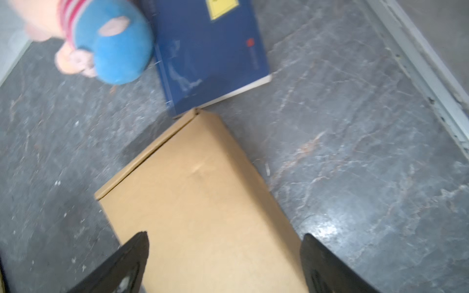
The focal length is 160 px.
Q: Does the gripper undershoot the box at (191, 193) with its fingertips when it advances 0.03 m in its pointing direction? Write 1 for yes and 0 for no.
A: 1
Q: In the frame, are the jaws right or left of the box at (191, 193)?
A: Right.
Q: Looking at the picture, would you say the plush doll is left or right of the box at (191, 193)?
A: Left.
Q: Ignoring left and right, is the box at (191, 193) up or down from the plush doll in the picture?
A: Down.
Q: Is the blue book positioned on the right or on the left of the plush doll, as seen in the image?
A: Right.
